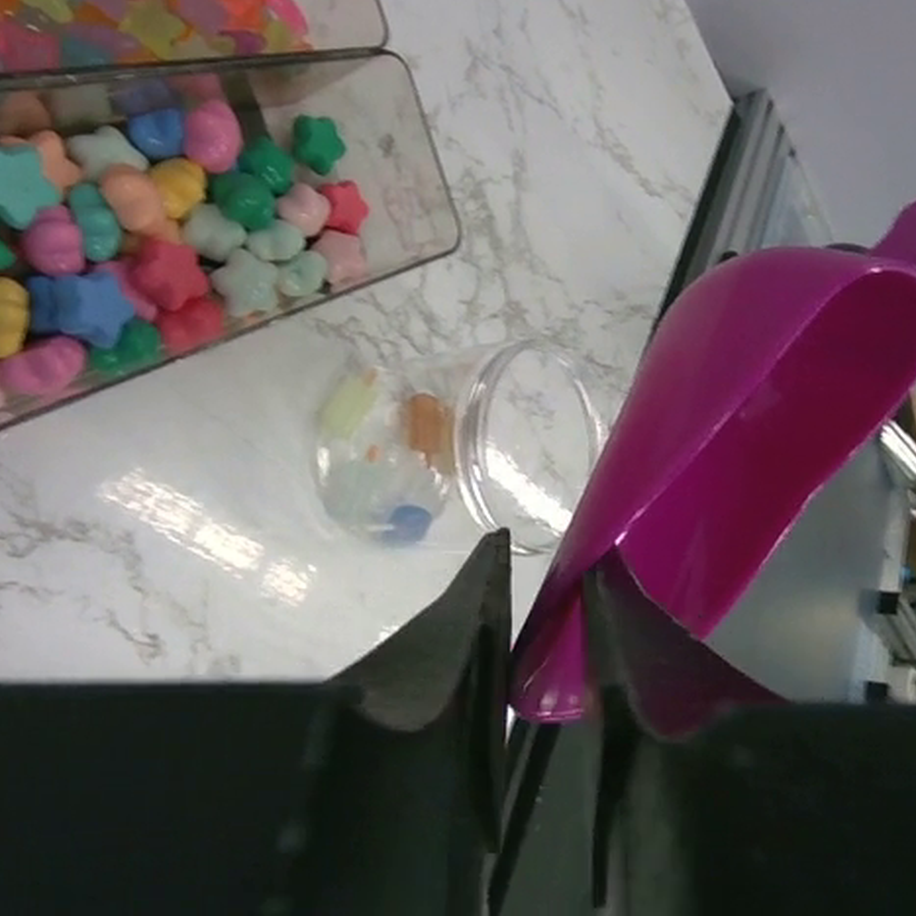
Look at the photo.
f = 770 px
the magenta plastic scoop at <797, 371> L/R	right
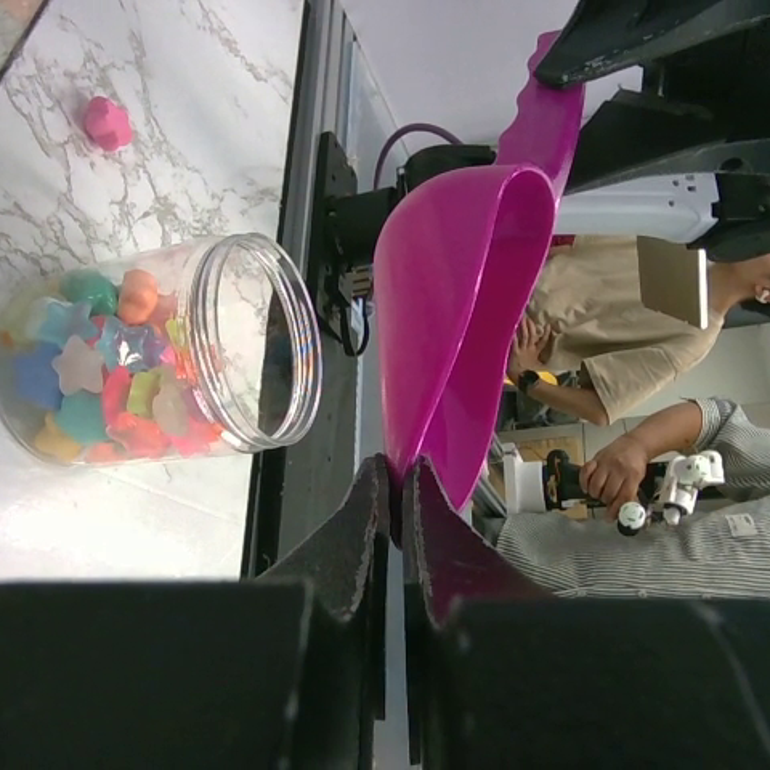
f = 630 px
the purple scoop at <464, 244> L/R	right
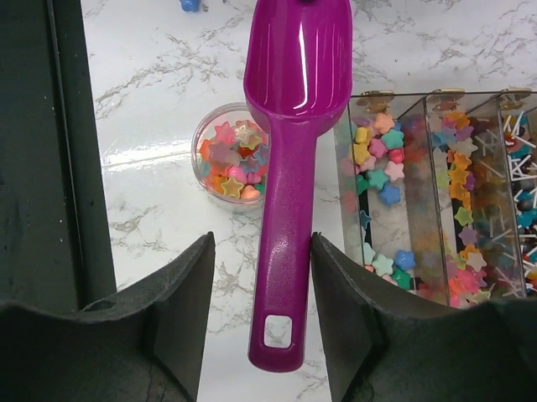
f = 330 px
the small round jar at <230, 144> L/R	left
